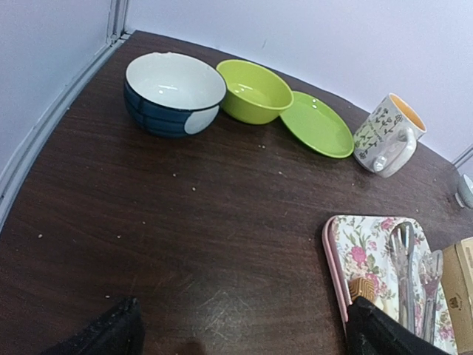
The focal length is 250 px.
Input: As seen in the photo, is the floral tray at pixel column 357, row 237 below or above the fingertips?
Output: Above
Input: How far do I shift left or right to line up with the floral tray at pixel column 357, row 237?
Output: Right: 5.5 inches
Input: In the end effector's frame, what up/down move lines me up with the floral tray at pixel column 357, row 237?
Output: Down: 3.6 inches
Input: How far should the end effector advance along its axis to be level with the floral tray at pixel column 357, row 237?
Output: 6.7 inches
